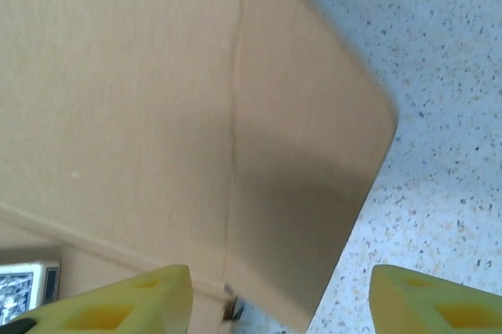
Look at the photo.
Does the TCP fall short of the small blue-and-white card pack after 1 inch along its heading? yep
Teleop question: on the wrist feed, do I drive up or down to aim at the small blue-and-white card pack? down
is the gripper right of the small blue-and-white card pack yep
